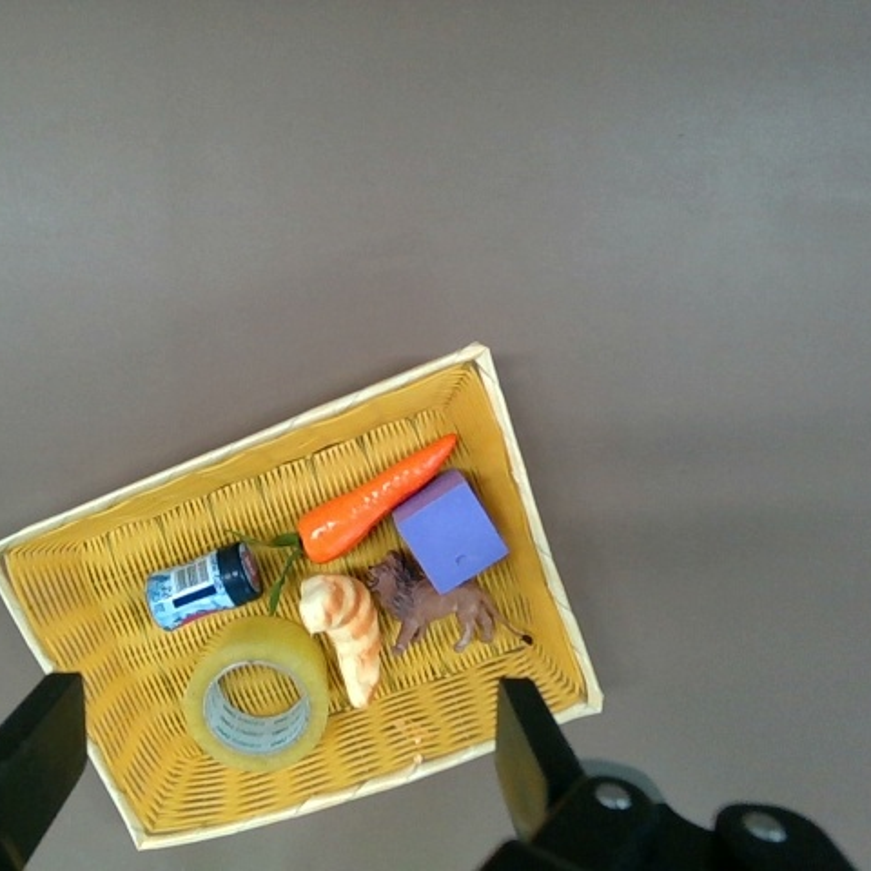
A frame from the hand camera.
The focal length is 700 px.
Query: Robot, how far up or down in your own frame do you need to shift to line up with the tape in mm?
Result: Down: 228 mm
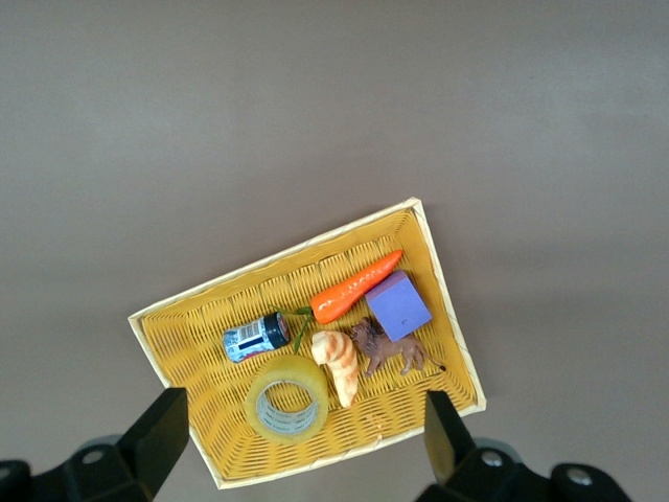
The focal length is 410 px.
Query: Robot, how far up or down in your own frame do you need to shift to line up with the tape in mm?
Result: Down: 228 mm
